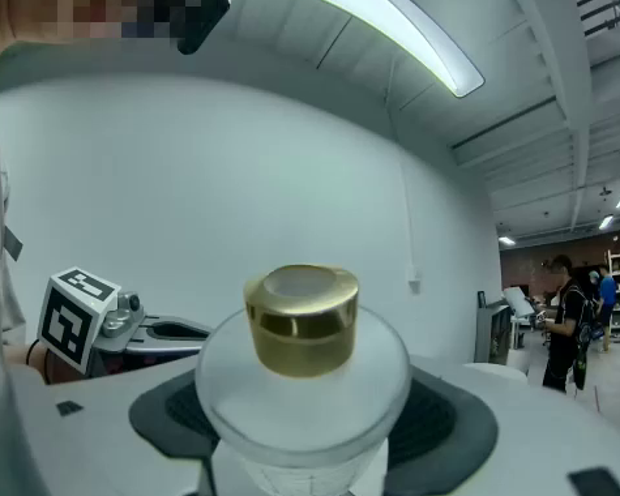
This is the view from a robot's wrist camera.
what depth is the surface at (453, 172) at
Answer in a sentence. Answer: As far as I can tell, the surface at (453, 172) is 157.3 cm from the camera.
Between the surface at (467, 141) and the surface at (146, 122), which is at greater depth? Answer in a sentence. Answer: Of the surface at (467, 141) and the surface at (146, 122), the camera is farther from the surface at (467, 141).
Estimate the camera's range to the surface at (157, 97). Answer in a sentence. Answer: The photo places the surface at (157, 97) at a depth of 60.1 cm.
So how far away from us is the surface at (383, 205) in this picture? Answer in a sentence. Answer: The surface at (383, 205) lies at roughly 103.5 cm from the camera.
Which lies at the greater depth: the surface at (282, 103) or the surface at (338, 124)? Answer in a sentence. Answer: Depth comparison of the surface at (282, 103) and the surface at (338, 124): the farther is the surface at (338, 124).
